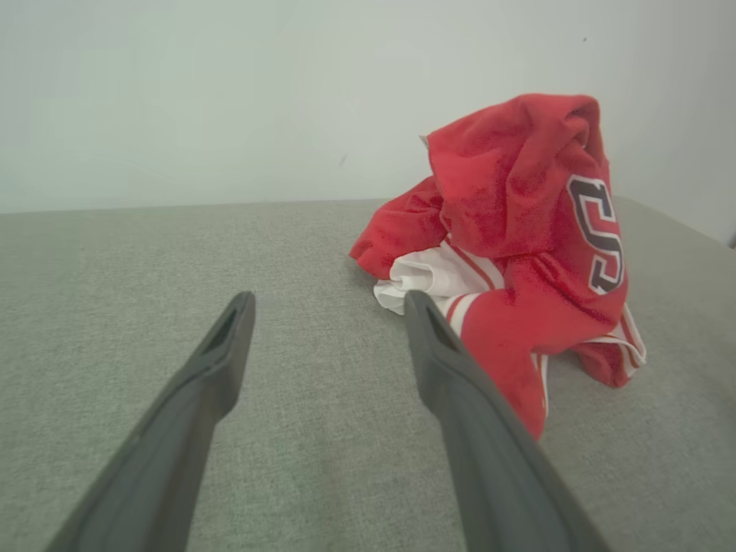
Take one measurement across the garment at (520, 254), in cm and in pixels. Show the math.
Actual span ≈ 18.3 cm
Edge pixels: (442, 128), (597, 379)
Apparent span = √((597 - 442)² + (379 - 128)²) = 295 px
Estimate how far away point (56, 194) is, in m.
0.488
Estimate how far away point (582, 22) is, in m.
0.557
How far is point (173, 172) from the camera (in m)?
0.519
